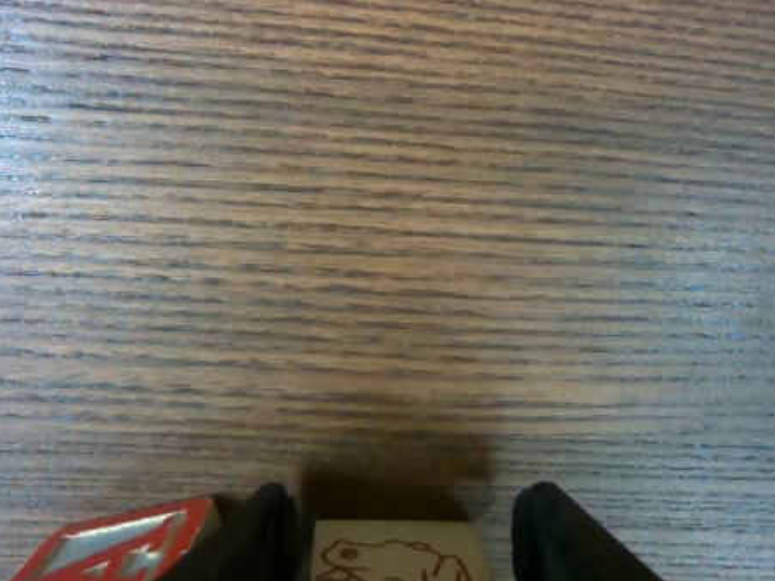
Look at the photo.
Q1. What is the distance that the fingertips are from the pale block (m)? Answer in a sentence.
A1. Right now, the pale block is 0.010 meters from the gripper tips.

